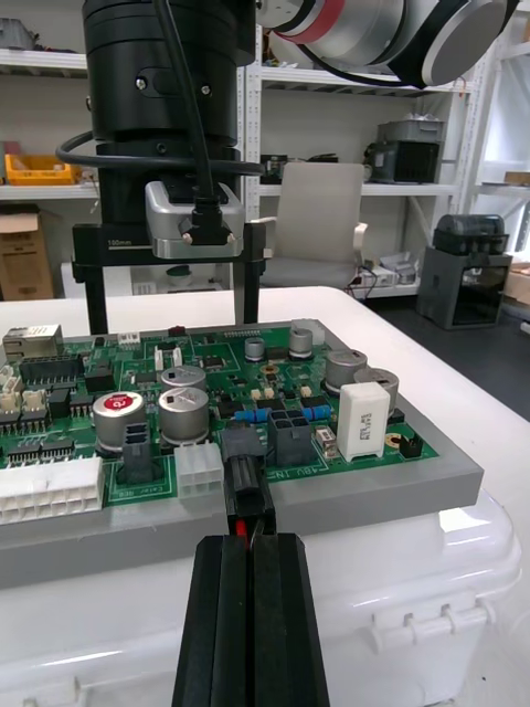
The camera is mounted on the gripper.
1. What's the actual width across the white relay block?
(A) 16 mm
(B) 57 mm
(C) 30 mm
A
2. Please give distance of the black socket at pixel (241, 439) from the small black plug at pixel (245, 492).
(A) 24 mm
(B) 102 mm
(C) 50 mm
A
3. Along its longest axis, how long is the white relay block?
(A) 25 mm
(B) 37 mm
A
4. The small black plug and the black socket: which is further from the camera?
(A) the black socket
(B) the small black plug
A
